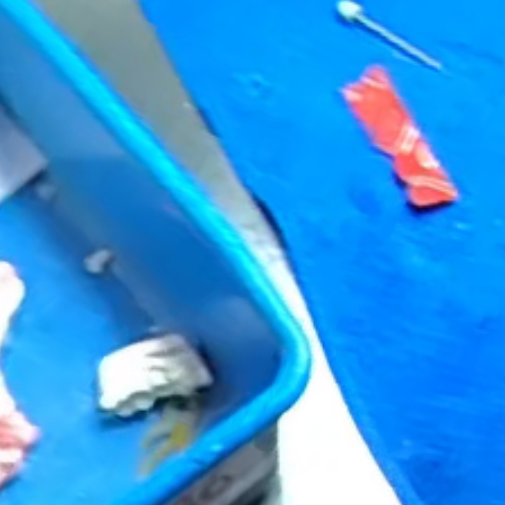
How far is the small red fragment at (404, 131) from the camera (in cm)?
41.2
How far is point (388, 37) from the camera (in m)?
0.434
